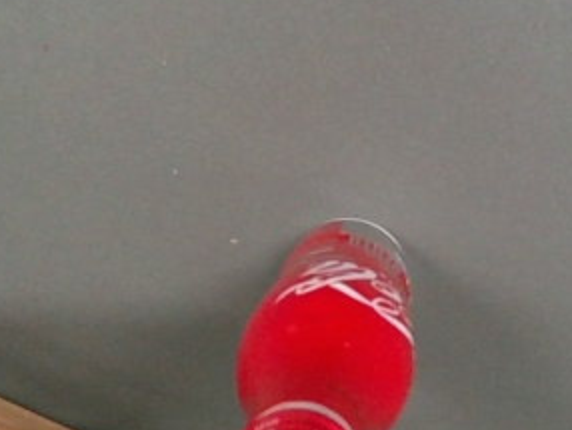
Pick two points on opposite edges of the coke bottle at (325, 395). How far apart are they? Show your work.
Physical size: about 4.8 cm
Edges: (239, 359), (392, 424)
Size in the image = sqrt((392 - 239)^2 + (424 - 359)^2) = 166 px
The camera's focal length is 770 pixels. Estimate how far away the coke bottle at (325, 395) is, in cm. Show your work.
Distance = focal length * physical size / size in the image = 770 * 4.8 / 166 = 22.3 cm
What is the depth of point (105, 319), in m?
0.340
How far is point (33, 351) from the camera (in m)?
0.342
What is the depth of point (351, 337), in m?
0.218
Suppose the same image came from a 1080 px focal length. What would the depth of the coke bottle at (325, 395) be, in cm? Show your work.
Distance = focal length * physical size / size in the image = 1080 * 4.8 / 166 = 31.2 cm
